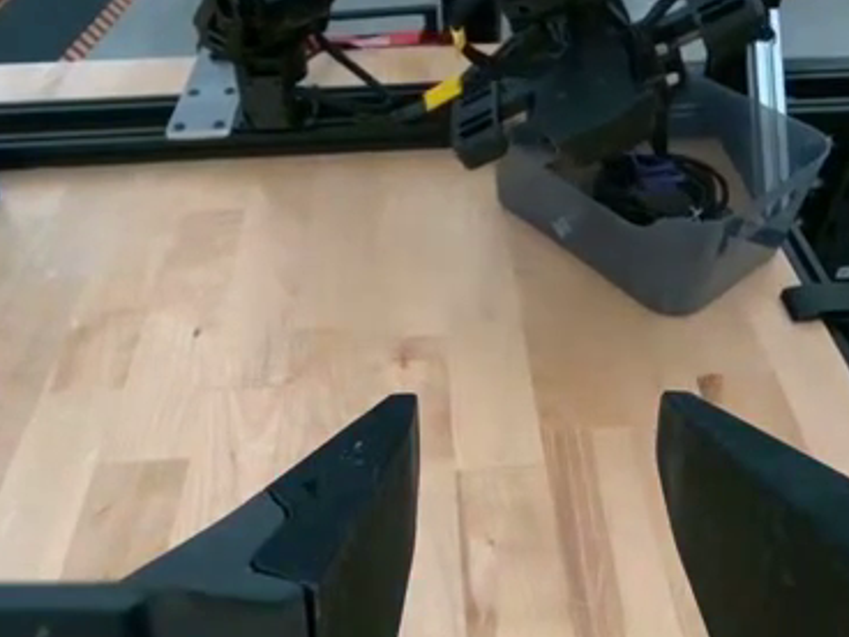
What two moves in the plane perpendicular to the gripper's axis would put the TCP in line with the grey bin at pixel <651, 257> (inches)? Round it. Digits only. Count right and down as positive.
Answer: 4, 3
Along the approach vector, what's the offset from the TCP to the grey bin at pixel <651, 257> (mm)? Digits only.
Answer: 327
